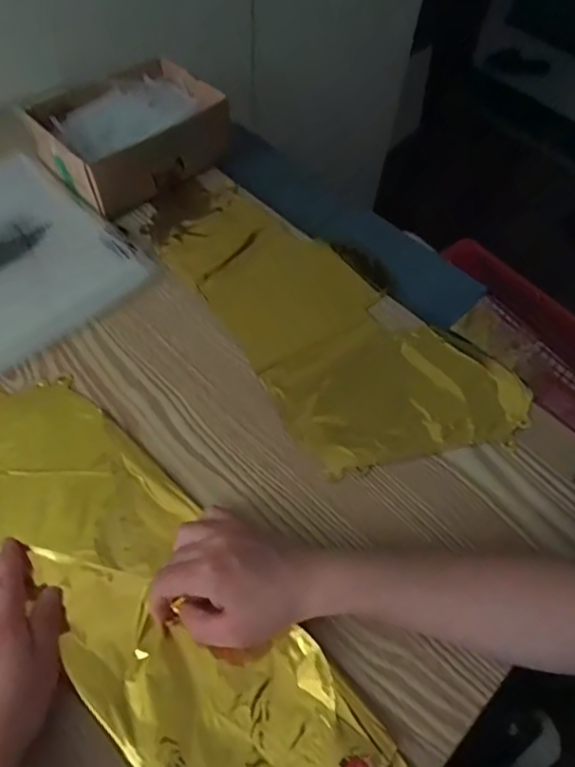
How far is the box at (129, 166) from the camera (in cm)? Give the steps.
Edges: (50, 170), (223, 94)
Actual span ≈ 21.4 cm
Span in pixels = √((223 − 50)² + (170 − 94)²) = 189 px
Focal length ≈ 540 px
Depth = focal length × actual span / span in pixels = 540 × 21.4 / 189 = 61.1 cm
